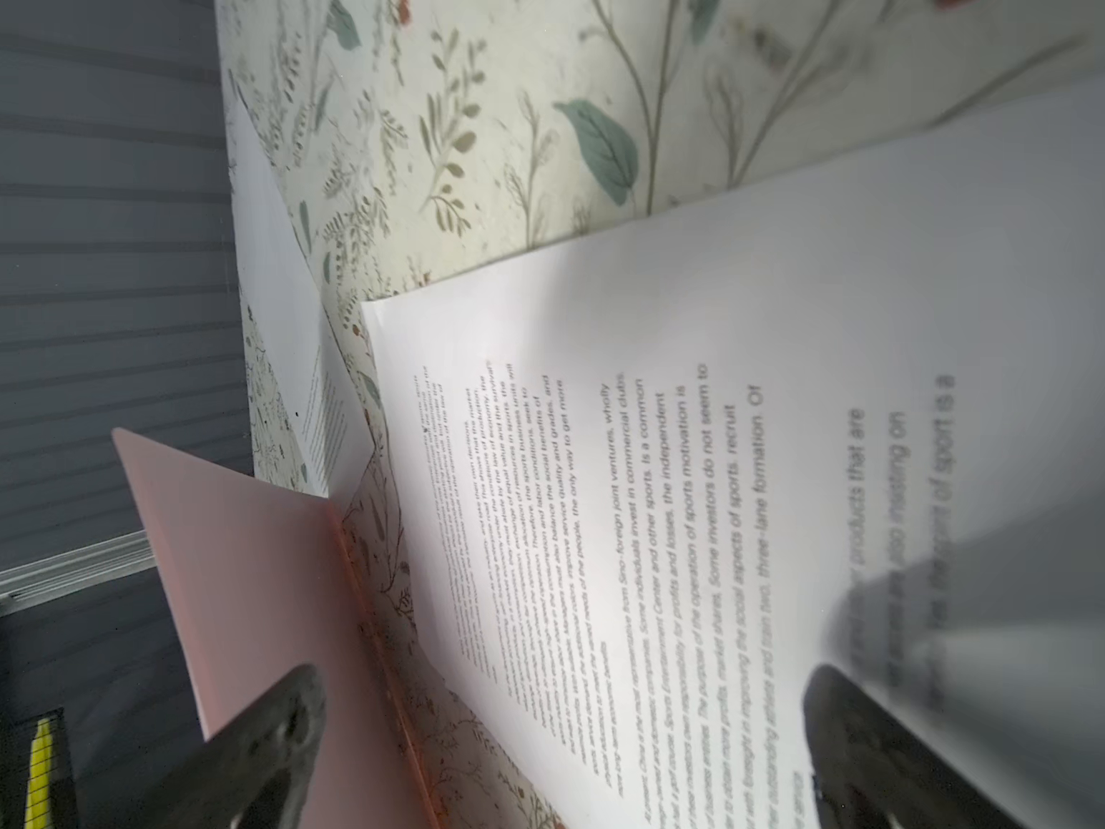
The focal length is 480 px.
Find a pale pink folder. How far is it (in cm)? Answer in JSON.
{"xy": [244, 541], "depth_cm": 26.1}
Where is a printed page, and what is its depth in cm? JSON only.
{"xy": [278, 287], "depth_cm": 39.9}
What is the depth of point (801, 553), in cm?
10.2
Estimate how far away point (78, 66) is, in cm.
38.3
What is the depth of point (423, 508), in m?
0.261
